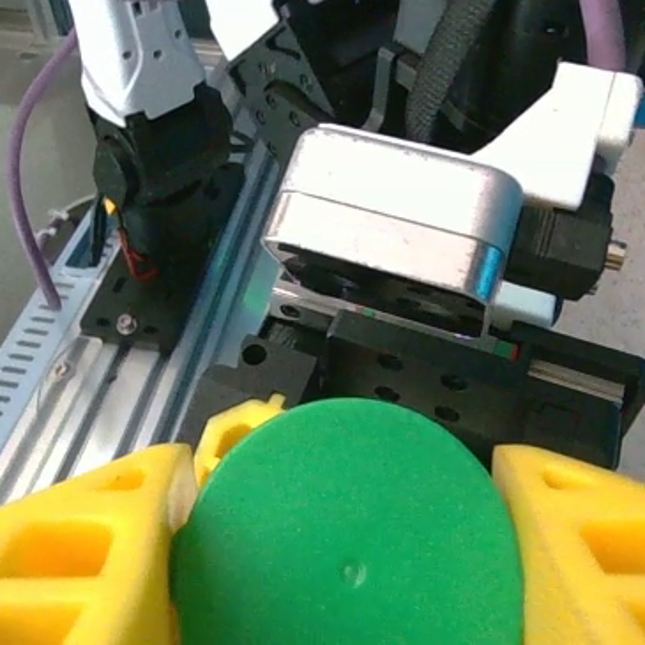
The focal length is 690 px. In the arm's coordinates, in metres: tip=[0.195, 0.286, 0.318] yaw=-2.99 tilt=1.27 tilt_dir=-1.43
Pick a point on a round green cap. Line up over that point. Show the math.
Round green cap: pixel (336, 539)
Spot straight below the gripper: (348, 484)
Error right in the picture: about -0.002 m
Error up in the picture: about -0.014 m
Picture right, in the arm's axes = (cos(yaw), sin(yaw)) = (cos(-2.99), sin(-2.99)) = (-0.989, -0.151)
Picture up, in the arm's axes = (-sin(yaw), cos(yaw)) = (0.151, -0.989)
Move = error right * picture right + error up * picture up = -0.002 * (-0.989, -0.151) + (-0.014) * (0.151, -0.989) = (0.000, 0.014) m
New position = tip + move = (0.195, 0.286) + (0.000, 0.014) = (0.195, 0.300) m
Distance to move = sqrt(0.000^2 + 0.014^2) = 0.014 m
Lined up before the move (within 0.02 m)? 0.014 < 0.02, so yes
